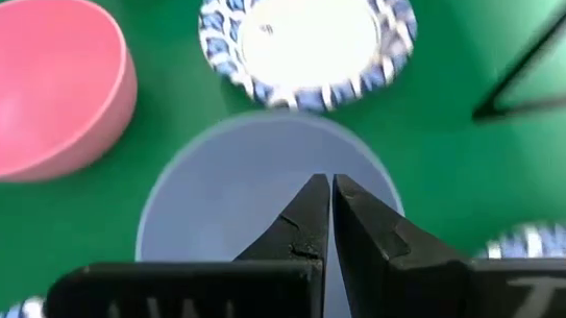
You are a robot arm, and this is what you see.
The side-to-side move that centers the gripper on the grey-blue bowl at <234, 189> is 60 mm to the left.
In the left-right direction, the patterned bowl at <305, 26> is displaced from the claw by 10 mm to the left.
Judging by the wrist camera, the tool tip reaches alignment with the patterned bowl at <305, 26> by moving up.
To be level with the patterned bowl at <305, 26>, the gripper must still advance 254 mm.
